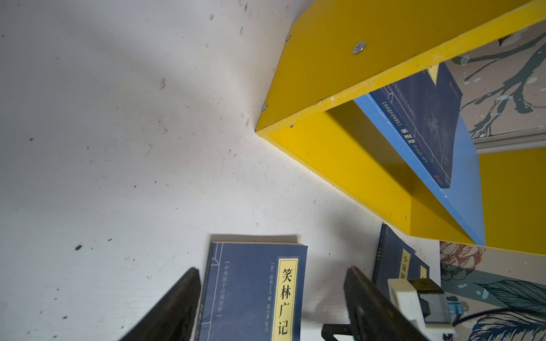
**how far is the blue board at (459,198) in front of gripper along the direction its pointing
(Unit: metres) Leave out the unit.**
0.183

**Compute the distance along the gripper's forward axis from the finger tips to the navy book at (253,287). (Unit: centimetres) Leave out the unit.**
7.5

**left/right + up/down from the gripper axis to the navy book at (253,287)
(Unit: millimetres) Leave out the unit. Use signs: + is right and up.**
-19, -122

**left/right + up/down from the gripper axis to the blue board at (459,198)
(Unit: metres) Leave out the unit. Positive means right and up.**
0.298, -0.089

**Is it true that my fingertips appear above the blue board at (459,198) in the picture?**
no

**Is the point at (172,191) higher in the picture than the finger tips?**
yes

